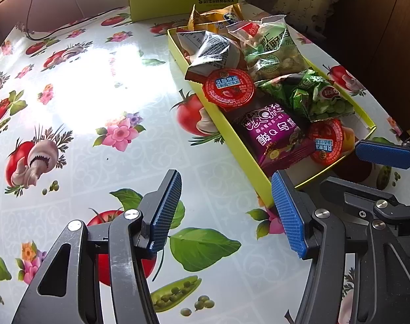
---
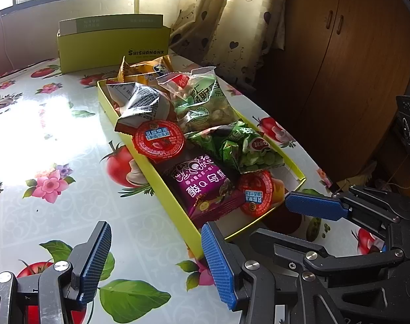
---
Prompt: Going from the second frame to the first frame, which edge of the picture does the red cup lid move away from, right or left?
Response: Left.

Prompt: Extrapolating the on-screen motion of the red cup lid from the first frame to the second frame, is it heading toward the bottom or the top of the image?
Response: The bottom.

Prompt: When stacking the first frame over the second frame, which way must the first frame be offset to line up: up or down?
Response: Down.

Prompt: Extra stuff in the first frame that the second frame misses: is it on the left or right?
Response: Left.

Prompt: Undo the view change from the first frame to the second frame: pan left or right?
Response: Left.

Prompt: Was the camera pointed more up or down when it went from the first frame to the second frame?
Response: Up.

